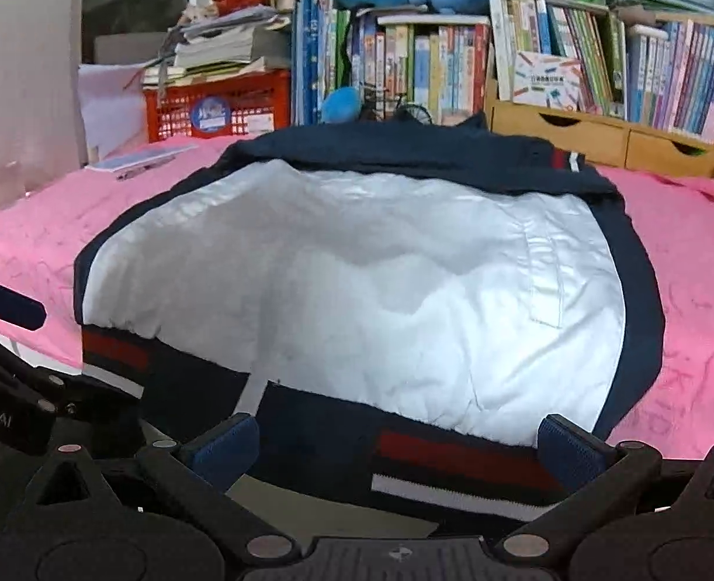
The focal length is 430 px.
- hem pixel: (x=461, y=473)
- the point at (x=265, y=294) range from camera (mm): 236
